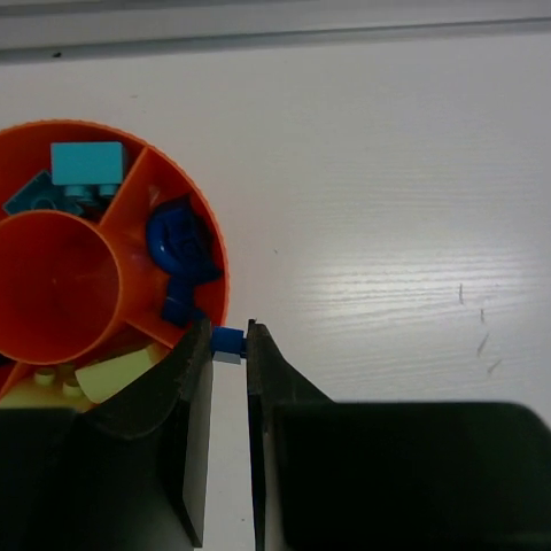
If the arm must approach the teal plastic brick at pixel [86, 164] from the side without crossing over the small blue plastic brick at pixel [227, 339] in the image, should it come from the right or left?
=> Left
Sliding the teal plastic brick at pixel [86, 164] straight sideways out of the frame, which way is the shorter trip, left or right?
=> Left
Would you be wrong to say the round orange plastic bowl at pixel [40, 288] is in neither the centre nor the left of the picture?
=> Yes
